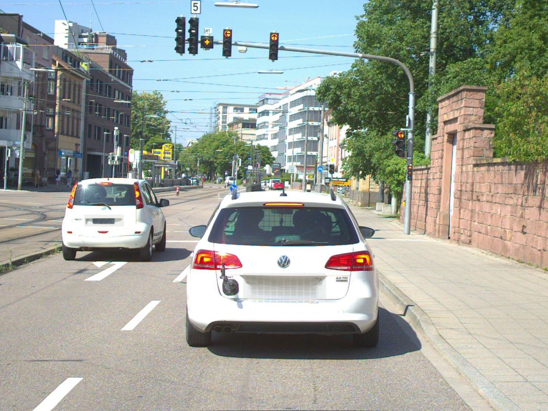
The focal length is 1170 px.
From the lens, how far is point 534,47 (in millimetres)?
34099

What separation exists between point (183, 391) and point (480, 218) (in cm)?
1919

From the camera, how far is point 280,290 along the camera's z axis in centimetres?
967

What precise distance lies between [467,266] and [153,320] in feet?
28.6

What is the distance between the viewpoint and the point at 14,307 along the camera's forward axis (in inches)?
561

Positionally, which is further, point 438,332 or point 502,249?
point 502,249

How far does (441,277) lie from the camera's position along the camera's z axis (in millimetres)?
18154

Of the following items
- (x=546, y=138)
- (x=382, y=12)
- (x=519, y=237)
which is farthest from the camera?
(x=382, y=12)

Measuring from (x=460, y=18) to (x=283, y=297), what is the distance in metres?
38.8

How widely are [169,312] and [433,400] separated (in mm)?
6070

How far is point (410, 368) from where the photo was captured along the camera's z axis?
987cm

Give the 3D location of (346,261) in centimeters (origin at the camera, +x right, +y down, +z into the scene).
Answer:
(60, 46, 970)

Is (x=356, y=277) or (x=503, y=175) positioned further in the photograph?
(x=503, y=175)

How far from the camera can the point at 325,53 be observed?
3513cm

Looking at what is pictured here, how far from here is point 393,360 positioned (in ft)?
33.8

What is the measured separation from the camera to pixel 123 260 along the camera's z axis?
22466 mm

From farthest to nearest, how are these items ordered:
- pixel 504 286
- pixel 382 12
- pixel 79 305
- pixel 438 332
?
pixel 382 12, pixel 504 286, pixel 79 305, pixel 438 332

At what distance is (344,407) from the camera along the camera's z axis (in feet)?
26.8

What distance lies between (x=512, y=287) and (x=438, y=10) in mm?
28993

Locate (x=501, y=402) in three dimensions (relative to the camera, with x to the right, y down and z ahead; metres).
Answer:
(1.59, 1.37, 8.20)

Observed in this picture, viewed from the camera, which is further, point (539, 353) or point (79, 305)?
point (79, 305)

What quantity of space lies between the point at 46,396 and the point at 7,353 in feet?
7.23

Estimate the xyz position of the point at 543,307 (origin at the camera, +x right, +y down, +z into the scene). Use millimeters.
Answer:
(3189, 1196, 13871)
